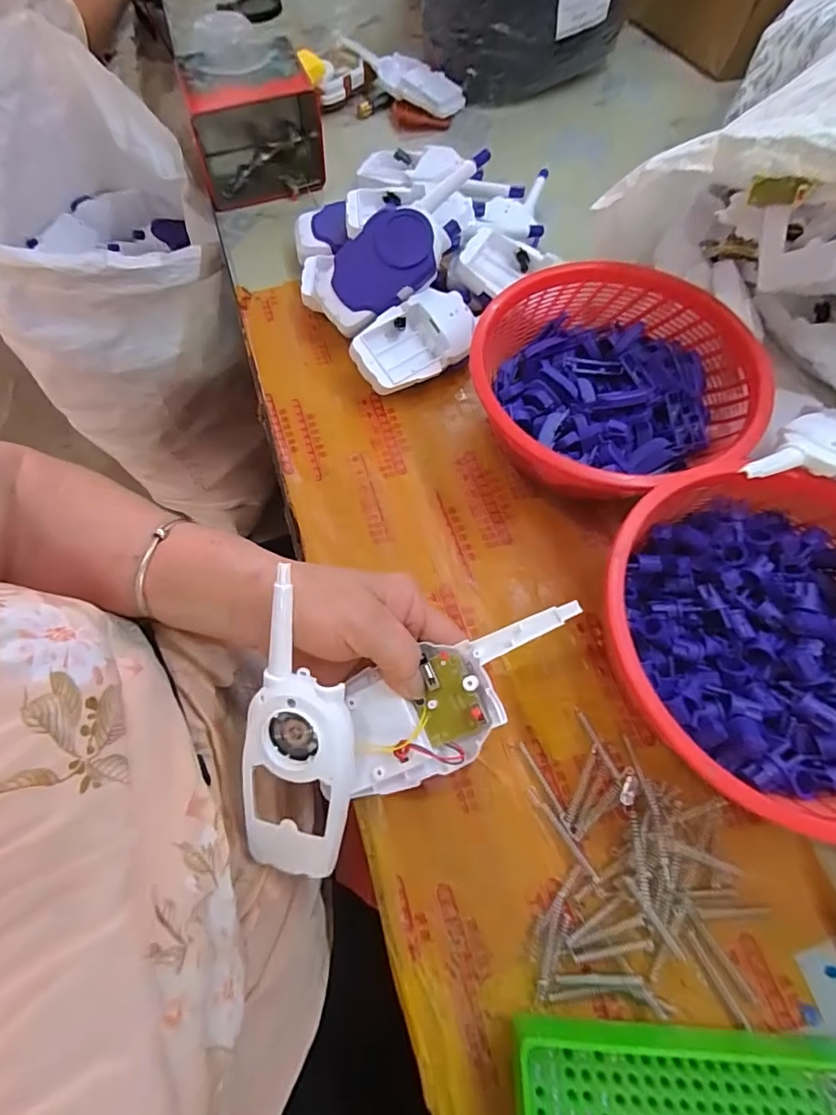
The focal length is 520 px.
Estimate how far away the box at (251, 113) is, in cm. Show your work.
Opposite edges: (272, 38), (302, 195)
Real span: about 16.6 cm
Apparent span = sqrt((302 - 272)^2 + (195 - 38)^2) = 160 px
Distance from the camera = focal length * real span / apparent span = 520 * 16.6 / 160 = 54.0 cm
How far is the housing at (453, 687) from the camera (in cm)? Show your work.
Opposite edges: (348, 705), (582, 611)
Real span: about 13.5 cm
Apparent span = sqrt((582 - 348)^2 + (705 - 611)^2) = 252 px
Distance from the camera = focal length * real span / apparent span = 520 * 13.5 / 252 = 27.9 cm
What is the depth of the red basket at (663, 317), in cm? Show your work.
Opposite edges: (471, 379), (772, 379)
Real span: about 21.4 cm
Apparent span = 772 - 471 = 301 px
Distance from the camera = focal length * real span / apparent span = 520 * 21.4 / 301 = 37.0 cm
